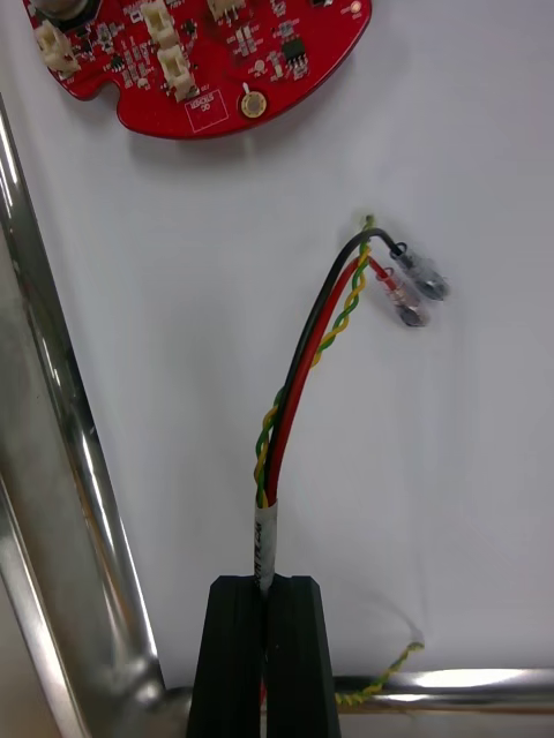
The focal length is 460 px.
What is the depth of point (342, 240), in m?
0.132
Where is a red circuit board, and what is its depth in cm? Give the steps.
Pixel: (224, 62)
Edges: (211, 14), (211, 135)
Apparent size = 135 - 14 = 121 px
Physical size ~ 2.8 cm
Depth = focal length * physical size / apparent size = 460 * 2.8 / 121 = 10.6 cm
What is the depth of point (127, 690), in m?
0.177
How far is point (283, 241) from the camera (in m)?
0.133
